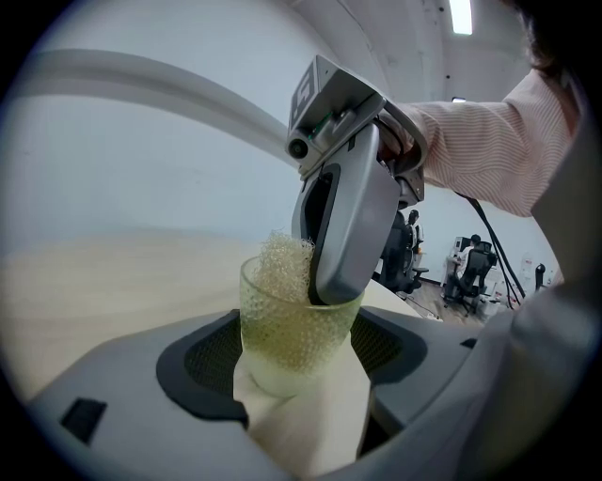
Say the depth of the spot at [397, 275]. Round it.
110 centimeters
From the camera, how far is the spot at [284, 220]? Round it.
111 centimeters
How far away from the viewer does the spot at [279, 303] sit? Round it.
7 centimeters
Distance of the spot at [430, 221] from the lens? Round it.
236 centimeters
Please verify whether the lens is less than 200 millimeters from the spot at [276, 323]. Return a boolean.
True
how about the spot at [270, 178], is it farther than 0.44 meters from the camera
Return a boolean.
True
